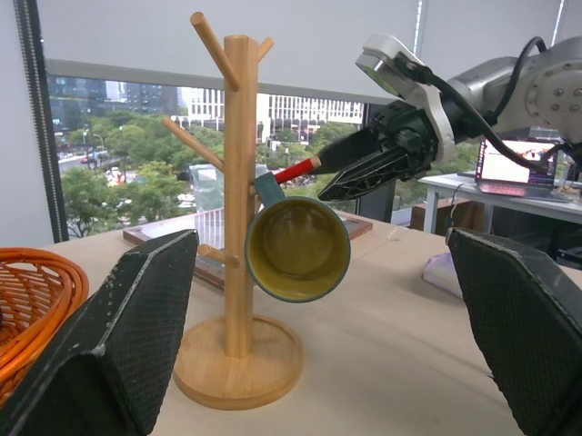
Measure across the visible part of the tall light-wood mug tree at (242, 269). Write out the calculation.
Actual span ≈ 28.2 cm
Endpoints: (236, 410), (254, 40)
Apparent span = sqrt((254 - 236)^2 + (410 - 40)^2) = 370 px
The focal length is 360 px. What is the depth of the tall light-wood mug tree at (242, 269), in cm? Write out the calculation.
Distance = focal length * actual span / apparent span = 360 * 28.2 / 370 = 27.4 cm
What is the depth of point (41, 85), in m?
0.661
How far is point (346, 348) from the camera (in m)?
0.365
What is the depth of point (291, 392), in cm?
30.5
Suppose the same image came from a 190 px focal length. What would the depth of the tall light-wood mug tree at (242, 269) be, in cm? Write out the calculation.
Distance = focal length * actual span / apparent span = 190 * 28.2 / 370 = 14.5 cm
